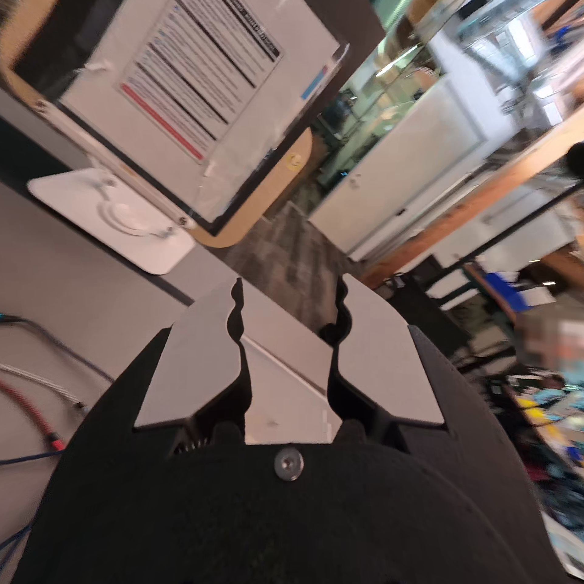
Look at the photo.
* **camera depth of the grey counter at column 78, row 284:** 33.9 cm
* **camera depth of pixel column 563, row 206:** 382.2 cm
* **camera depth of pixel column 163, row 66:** 30.6 cm
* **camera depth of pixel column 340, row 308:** 10.2 cm
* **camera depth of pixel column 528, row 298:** 175.6 cm
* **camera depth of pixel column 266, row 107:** 33.3 cm
